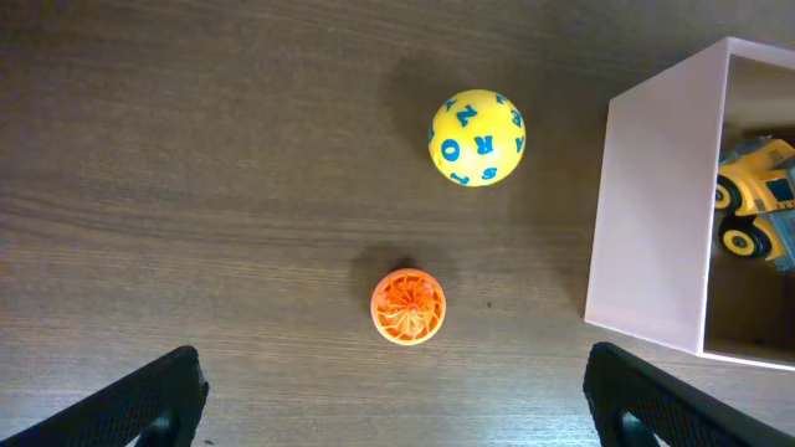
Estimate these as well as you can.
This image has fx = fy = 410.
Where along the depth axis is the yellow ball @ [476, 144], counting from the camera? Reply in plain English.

The yellow ball @ [476, 144] sits about 10.0 inches away.

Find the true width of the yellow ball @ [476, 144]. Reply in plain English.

I'd estimate 2.4 inches.

